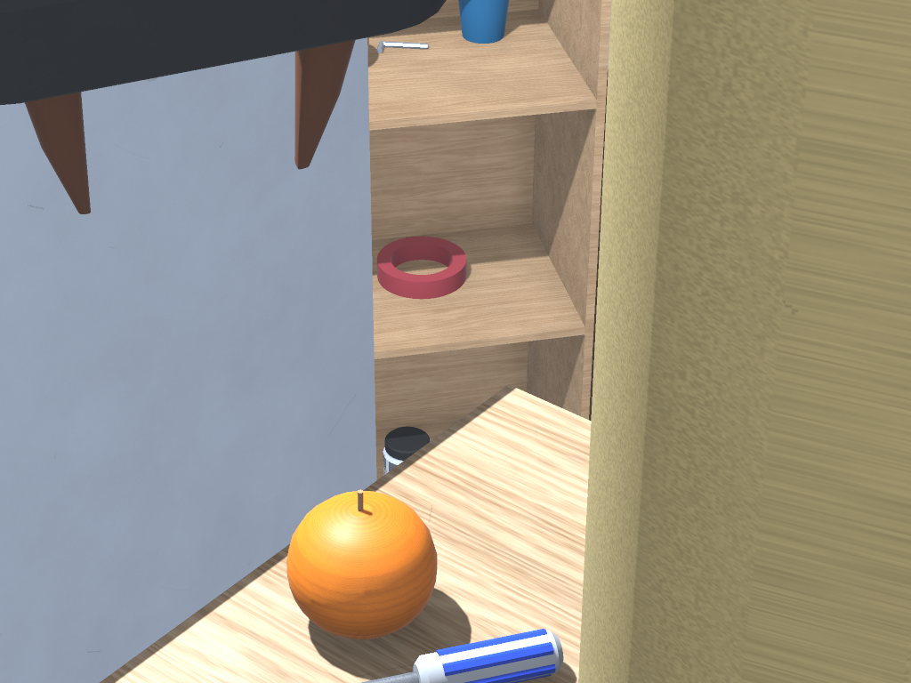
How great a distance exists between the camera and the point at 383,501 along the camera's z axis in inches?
33.09

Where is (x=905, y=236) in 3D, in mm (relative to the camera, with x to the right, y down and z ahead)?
(44, -10, 187)

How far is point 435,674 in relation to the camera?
810 mm

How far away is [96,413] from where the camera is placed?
928 mm

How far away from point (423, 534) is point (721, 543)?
624 mm

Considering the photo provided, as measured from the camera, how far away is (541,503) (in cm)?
93.6

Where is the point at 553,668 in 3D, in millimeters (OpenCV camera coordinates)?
(42, 140, 824)

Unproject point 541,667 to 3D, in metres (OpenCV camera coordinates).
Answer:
(0.037, 0.139, 0.822)

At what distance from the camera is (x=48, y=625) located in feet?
3.131

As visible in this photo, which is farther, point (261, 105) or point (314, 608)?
point (261, 105)

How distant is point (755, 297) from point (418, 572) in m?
0.639

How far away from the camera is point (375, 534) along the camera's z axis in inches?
32.38

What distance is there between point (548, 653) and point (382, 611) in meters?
0.073

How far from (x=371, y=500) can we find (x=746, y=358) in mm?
643

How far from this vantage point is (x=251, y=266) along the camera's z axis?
98.3 cm

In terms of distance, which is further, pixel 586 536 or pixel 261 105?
pixel 261 105

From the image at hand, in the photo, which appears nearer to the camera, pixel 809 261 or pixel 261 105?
pixel 809 261

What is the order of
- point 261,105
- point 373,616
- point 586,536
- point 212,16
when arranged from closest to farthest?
point 586,536, point 212,16, point 373,616, point 261,105

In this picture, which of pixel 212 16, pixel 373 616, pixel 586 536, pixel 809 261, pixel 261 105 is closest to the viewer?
pixel 809 261

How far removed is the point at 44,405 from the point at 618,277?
0.707m

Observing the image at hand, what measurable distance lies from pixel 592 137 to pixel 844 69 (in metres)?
1.962

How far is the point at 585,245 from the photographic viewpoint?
7.256ft

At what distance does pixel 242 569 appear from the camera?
1071 mm
